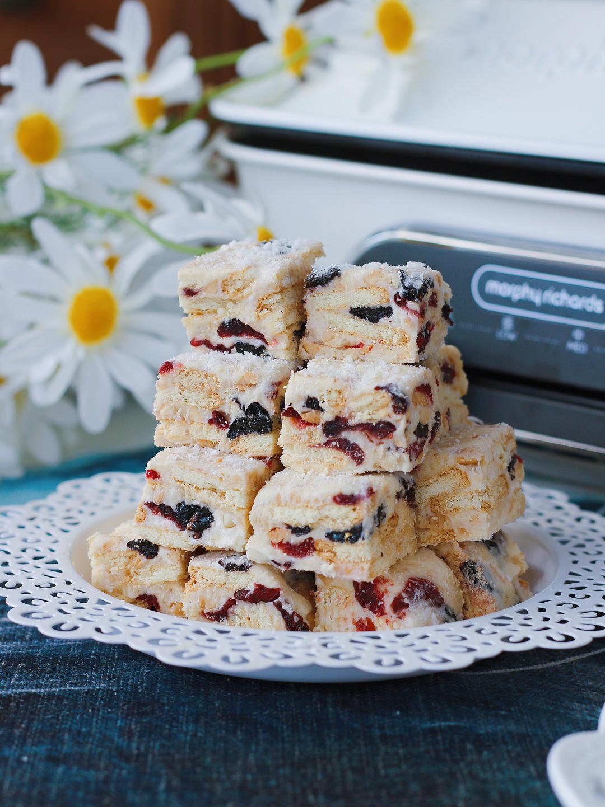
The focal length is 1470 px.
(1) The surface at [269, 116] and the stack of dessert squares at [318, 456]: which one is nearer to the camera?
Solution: Pretty sure it's the stack of dessert squares at [318, 456].
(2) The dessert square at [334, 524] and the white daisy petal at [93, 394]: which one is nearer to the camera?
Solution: Pretty sure it's the dessert square.
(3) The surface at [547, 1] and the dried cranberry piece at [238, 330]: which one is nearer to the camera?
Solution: Pretty sure it's the dried cranberry piece at [238, 330].
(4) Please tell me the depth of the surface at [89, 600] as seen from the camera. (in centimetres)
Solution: Roughly 34.6 cm from the viewpoint.
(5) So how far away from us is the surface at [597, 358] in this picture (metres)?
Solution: About 0.418 m.
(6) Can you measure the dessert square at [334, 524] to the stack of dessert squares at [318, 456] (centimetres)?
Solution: I'd say 1.9 cm.
